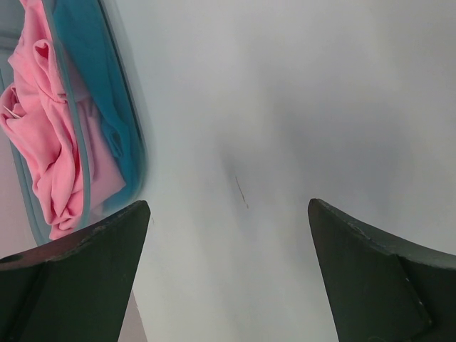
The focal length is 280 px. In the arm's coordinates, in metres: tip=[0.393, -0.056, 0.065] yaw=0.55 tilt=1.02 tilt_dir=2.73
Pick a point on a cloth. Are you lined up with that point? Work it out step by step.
Cloth: pixel (35, 117)
Going straight down, the gripper lands at: (282, 192)
Gap right in the image ≈ -0.215 m
Gap up in the image ≈ 0.060 m
Image right, in the arm's axes = (cos(yaw), sin(yaw)) = (cos(0.55), sin(0.55)) = (0.853, 0.523)
Image up, in the arm's axes = (-sin(yaw), cos(yaw)) = (-0.523, 0.853)
Move = gap right × image right + gap up × image up = -0.215 × (0.853, 0.523) + 0.060 × (-0.523, 0.853) = (-0.215, -0.061) m
Target = tip + move = (0.393, -0.056) + (-0.215, -0.061) = (0.178, -0.117) m
Distance to move = √((-0.215)² + (-0.061)²) = 0.223 m
Lined up (within 0.02 m)? 0.223 ≥ 0.02, so no
